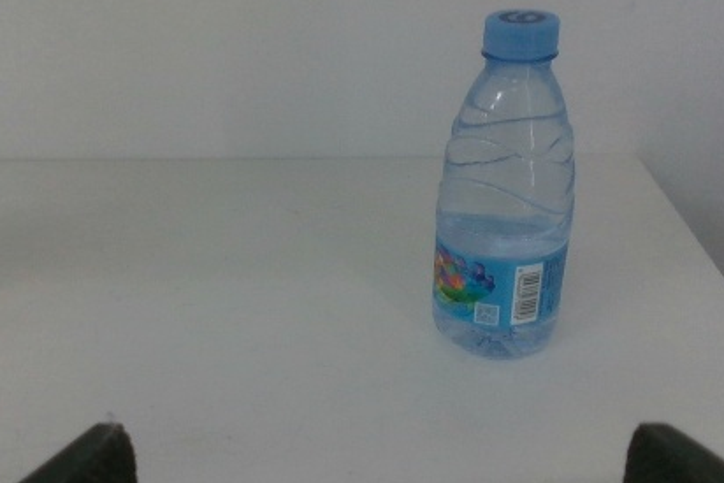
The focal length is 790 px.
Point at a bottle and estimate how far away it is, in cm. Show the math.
Location: (506, 187)
Edge pixels: (493, 357), (519, 10)
Apparent span = √((519 - 493)² + (357 - 10)²) = 348 px
Physical span ≈ 16.3 cm
Distance from the camera = focal length · physical span / apparent span = 790 · 16.3 / 348 = 37.0 cm
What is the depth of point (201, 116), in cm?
61.1
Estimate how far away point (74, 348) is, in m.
0.419
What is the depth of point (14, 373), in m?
0.402
